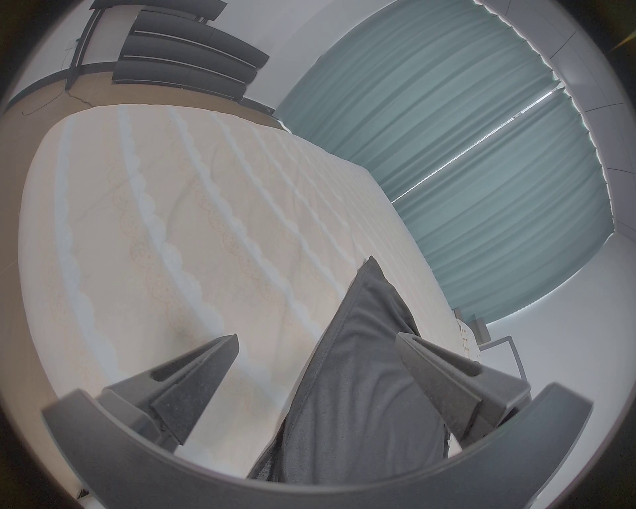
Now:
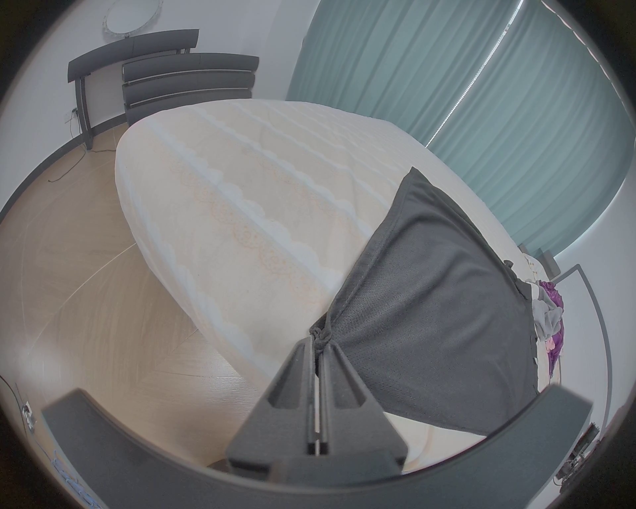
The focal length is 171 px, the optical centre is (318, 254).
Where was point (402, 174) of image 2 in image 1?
[357, 267]
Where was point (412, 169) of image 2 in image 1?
[370, 259]
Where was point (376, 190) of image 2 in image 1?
[314, 318]
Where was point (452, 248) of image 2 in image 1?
[382, 381]
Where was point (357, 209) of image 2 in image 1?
[276, 368]
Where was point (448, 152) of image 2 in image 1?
[411, 213]
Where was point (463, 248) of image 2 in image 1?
[396, 369]
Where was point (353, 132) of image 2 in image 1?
[321, 192]
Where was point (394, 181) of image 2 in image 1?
[343, 287]
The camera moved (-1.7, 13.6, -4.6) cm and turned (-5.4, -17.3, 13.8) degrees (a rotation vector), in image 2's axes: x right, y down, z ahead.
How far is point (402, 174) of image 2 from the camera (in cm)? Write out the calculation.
Same point in image 1: (357, 267)
Lens distortion: too large to triangulate
Depth by eye ≈ 31.5 cm
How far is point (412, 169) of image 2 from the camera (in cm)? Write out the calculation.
Same point in image 1: (370, 259)
Lens distortion: too large to triangulate
Depth by eye ≈ 32.4 cm
